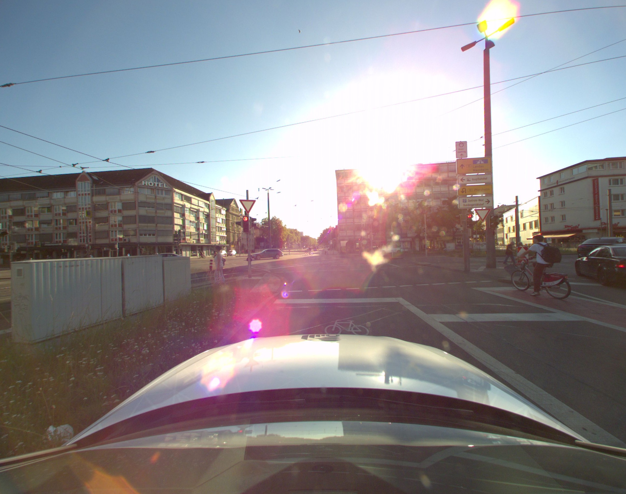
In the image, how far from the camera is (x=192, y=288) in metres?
5.44

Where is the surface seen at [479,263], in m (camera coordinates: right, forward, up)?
(11.78, 17.02, -1.27)

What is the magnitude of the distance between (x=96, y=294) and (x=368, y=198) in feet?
179

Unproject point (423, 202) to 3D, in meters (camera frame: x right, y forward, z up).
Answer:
(21.65, 47.65, 8.61)

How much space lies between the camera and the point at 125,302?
430cm

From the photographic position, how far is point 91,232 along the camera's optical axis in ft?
165

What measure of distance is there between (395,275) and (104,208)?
63.8 m

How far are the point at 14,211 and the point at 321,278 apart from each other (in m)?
81.2

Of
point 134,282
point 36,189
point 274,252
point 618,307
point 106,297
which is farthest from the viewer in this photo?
point 36,189

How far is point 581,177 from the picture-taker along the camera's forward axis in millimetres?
44443

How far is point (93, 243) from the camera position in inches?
1993

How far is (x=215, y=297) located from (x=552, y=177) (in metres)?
71.5

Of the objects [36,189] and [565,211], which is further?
[36,189]

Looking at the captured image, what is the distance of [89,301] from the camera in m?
3.73

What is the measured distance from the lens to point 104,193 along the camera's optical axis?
49998 millimetres

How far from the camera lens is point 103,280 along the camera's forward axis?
12.9 feet

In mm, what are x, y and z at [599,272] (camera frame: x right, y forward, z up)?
(10218, 8493, -974)

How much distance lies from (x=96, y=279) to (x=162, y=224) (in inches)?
2281

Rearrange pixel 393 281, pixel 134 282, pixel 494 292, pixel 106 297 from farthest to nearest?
pixel 393 281, pixel 494 292, pixel 134 282, pixel 106 297

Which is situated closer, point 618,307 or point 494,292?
point 618,307

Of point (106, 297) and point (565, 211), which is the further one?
point (565, 211)

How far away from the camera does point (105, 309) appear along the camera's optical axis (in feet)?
12.9

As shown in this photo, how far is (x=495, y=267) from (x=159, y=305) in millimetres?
16977
